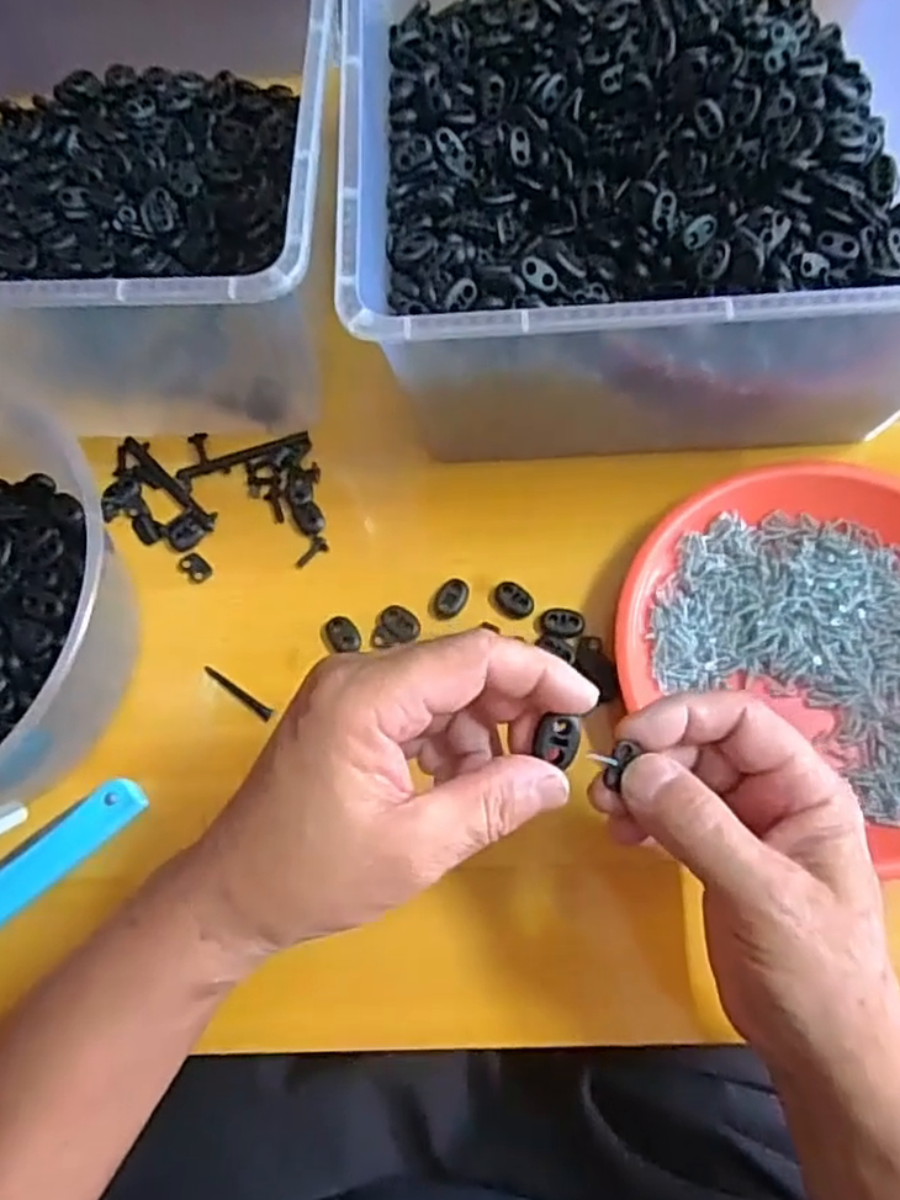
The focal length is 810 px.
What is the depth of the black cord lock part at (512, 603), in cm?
41.7
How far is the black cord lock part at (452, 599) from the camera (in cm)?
41.9
